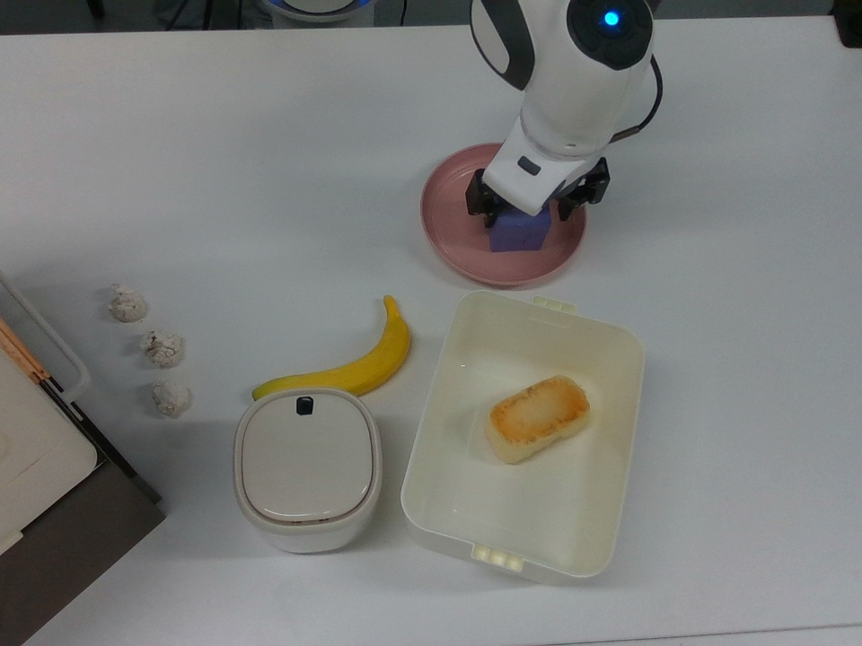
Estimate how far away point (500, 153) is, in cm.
74.3
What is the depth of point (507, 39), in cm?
66.9
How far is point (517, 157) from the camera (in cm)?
74.0
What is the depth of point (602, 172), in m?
0.849
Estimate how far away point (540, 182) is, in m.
0.734
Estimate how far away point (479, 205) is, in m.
0.875
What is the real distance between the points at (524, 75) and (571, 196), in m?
0.222
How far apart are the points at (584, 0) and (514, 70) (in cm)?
8.9
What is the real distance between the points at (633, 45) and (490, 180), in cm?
18.0
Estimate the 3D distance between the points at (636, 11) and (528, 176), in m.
0.169
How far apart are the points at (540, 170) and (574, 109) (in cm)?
8.7
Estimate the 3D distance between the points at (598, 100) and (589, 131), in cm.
4.6
